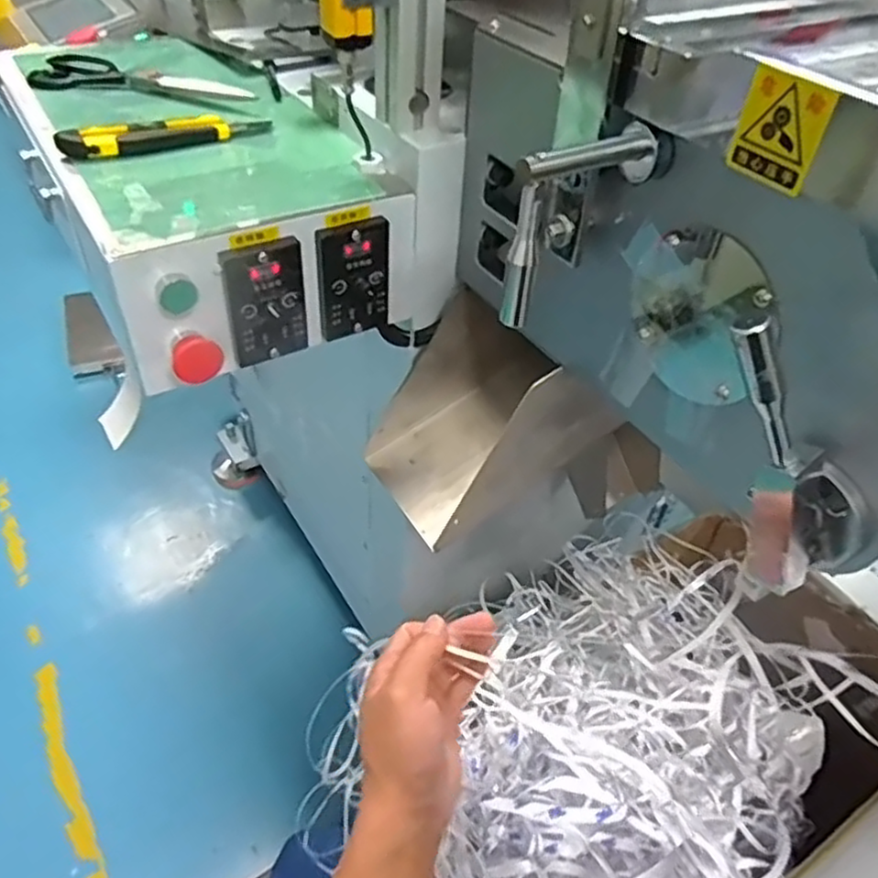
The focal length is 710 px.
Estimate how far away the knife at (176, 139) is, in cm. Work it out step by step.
Edge pixels: (57, 148), (272, 124)
Physical span parallel to the image plane ≈ 19.0 cm
Span in the image = √((272 - 57)² + (148 - 124)²) = 216 px
Distance = focal length × physical span / span in the image = 710 × 19.0 / 216 = 62.5 cm
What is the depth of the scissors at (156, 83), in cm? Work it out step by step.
Edge pixels: (26, 77), (252, 92)
Physical span parallel to the image plane ≈ 22.5 cm
Span in the image = √((252 - 26)² + (92 - 77)²) = 226 px
Distance = focal length × physical span / span in the image = 710 × 22.5 / 226 = 70.7 cm
